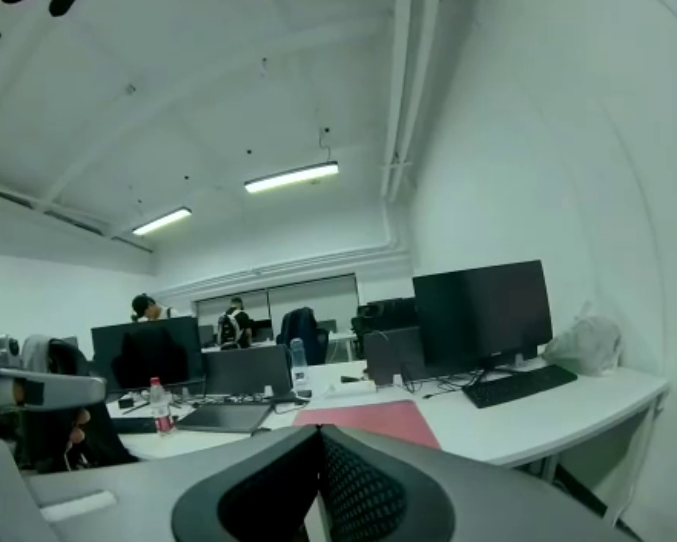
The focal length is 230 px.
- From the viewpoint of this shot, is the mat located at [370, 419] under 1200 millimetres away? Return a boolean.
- True
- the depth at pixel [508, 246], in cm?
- 140.2 centimetres.
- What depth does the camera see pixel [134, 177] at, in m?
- 2.690 metres.
